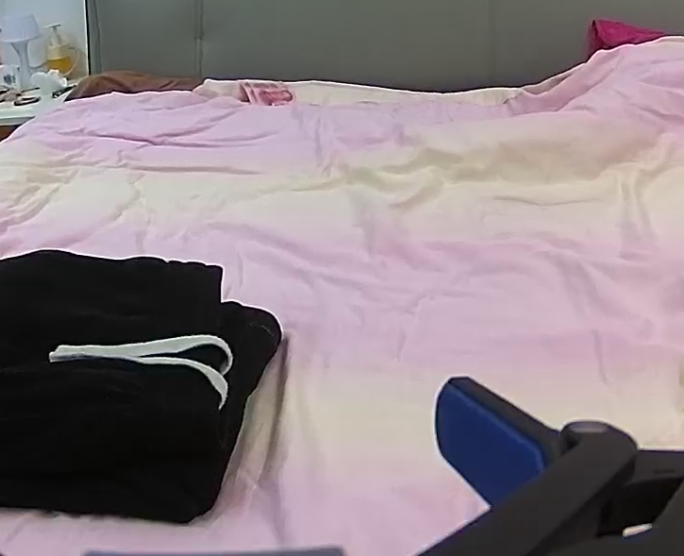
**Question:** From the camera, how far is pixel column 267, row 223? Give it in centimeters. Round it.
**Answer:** Roughly 84 cm.

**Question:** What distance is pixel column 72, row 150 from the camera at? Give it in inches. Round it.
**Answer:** It's roughly 42 in from the lens.

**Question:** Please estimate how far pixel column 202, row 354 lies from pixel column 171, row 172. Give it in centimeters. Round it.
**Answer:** I'd say 57 cm.

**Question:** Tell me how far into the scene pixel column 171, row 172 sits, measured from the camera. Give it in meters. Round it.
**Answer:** Approximately 1.02 m.

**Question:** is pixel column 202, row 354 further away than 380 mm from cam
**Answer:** Yes.

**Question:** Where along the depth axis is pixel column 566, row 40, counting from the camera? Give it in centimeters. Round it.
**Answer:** Depth: 134 cm.

